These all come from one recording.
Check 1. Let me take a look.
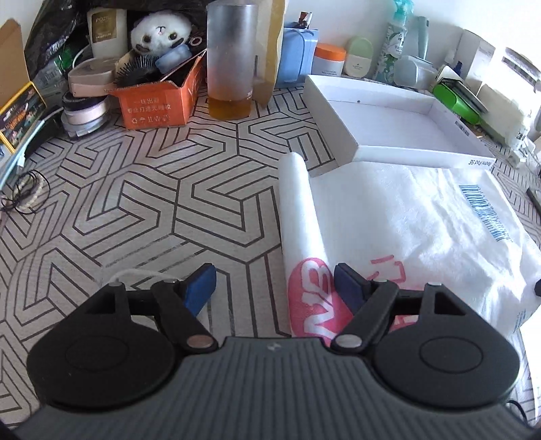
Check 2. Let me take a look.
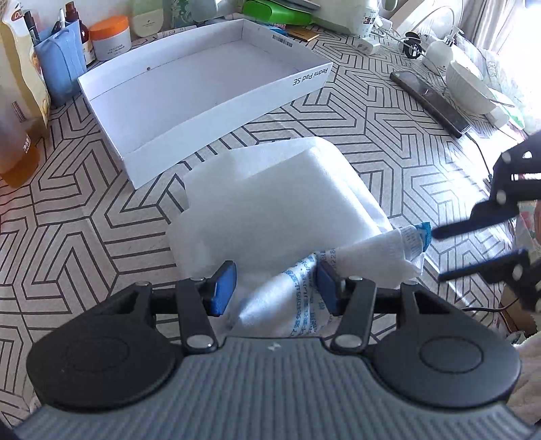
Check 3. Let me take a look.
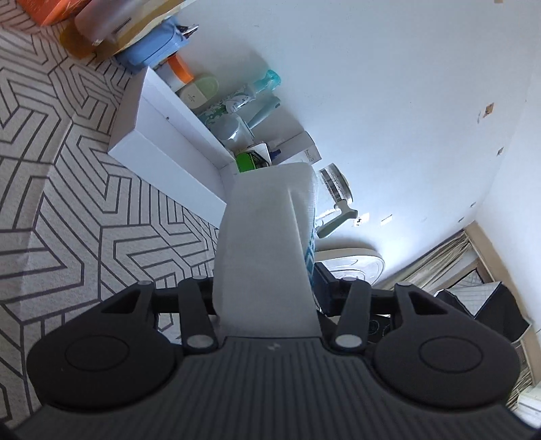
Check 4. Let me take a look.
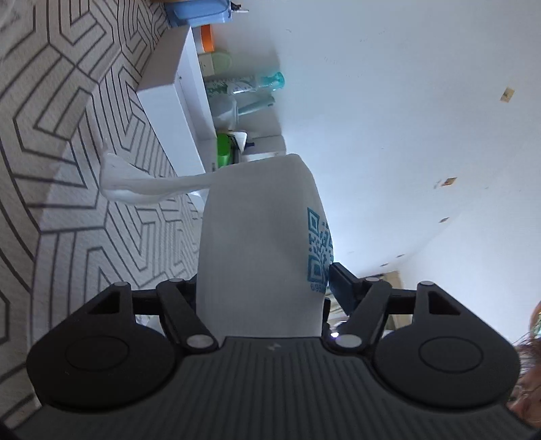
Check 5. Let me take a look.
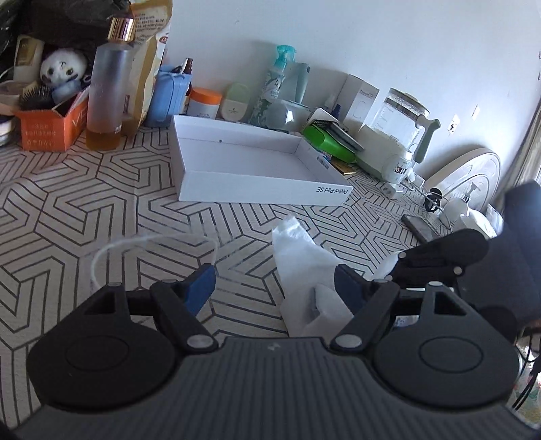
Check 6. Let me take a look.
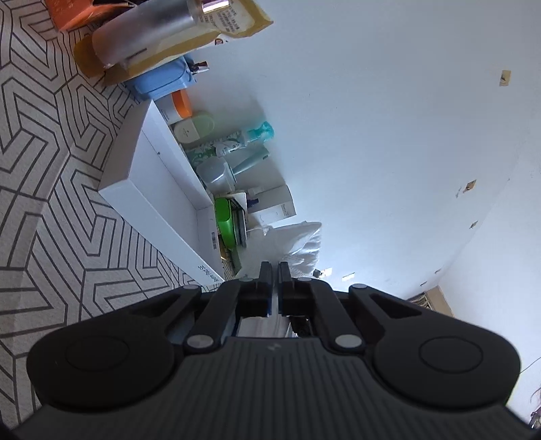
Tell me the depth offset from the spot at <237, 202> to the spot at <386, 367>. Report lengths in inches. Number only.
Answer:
-22.1
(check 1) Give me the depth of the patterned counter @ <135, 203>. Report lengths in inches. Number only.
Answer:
7.9
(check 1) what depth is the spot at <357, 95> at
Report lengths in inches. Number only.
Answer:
14.2
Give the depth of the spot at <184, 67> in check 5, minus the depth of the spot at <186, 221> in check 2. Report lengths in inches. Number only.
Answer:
7.8
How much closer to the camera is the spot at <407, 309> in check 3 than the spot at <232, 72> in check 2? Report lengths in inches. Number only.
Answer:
8.7
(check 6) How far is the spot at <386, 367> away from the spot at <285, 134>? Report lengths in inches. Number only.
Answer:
24.2
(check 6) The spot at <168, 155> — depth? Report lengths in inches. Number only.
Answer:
15.7
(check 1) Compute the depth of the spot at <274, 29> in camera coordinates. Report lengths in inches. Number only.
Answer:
9.5
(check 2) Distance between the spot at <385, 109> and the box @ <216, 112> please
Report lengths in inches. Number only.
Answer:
9.6
